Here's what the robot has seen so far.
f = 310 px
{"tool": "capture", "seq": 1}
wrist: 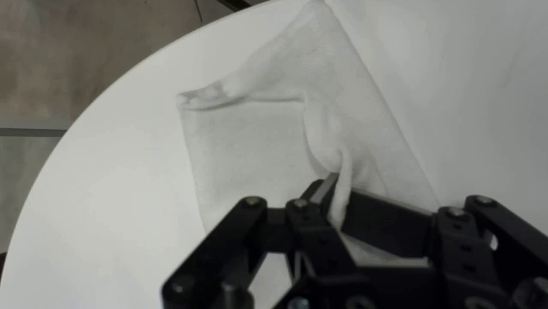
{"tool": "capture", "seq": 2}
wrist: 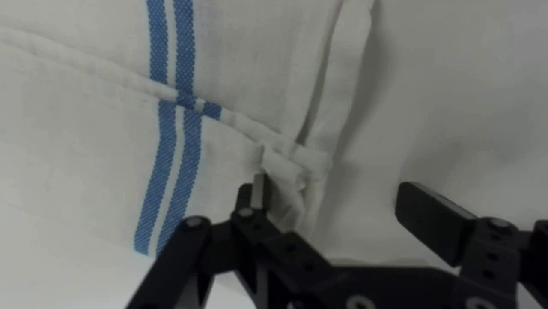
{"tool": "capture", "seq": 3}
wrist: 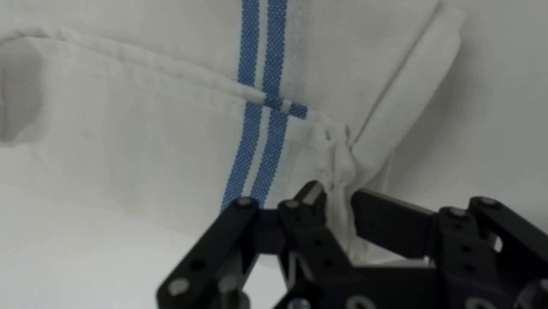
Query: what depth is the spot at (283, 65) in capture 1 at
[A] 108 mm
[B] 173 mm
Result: B
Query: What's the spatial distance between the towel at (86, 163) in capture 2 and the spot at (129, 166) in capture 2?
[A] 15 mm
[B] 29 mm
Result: B
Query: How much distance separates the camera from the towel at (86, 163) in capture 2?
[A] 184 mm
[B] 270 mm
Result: A
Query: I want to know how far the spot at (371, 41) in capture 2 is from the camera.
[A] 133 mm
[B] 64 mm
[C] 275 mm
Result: A
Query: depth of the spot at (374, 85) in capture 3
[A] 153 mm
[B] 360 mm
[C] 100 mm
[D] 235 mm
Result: A
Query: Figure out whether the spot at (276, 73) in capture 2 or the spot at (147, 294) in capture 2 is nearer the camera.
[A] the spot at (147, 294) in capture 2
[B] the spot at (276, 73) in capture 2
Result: A
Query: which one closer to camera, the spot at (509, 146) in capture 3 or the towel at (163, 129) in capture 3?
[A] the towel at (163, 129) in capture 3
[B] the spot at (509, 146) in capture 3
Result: B
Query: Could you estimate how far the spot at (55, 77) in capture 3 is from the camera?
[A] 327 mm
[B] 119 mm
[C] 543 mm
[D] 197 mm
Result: D
